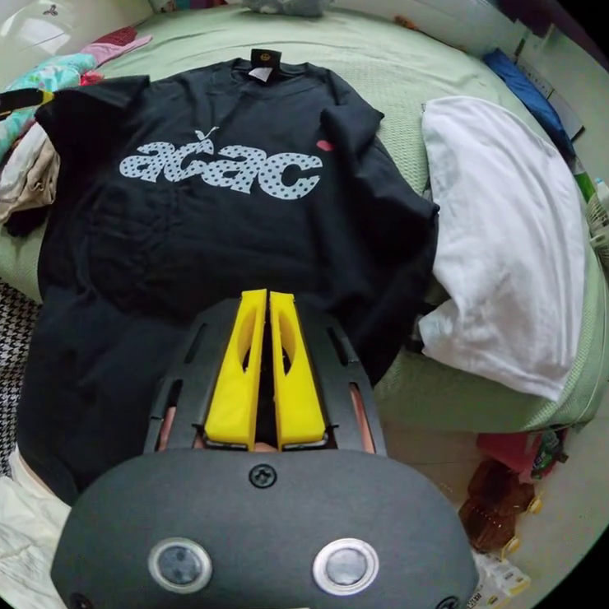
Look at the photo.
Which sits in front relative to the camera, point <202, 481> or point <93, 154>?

point <202, 481>

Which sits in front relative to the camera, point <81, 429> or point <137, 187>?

point <81, 429>

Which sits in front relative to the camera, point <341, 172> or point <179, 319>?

point <179, 319>

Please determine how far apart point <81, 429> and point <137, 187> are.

0.351m

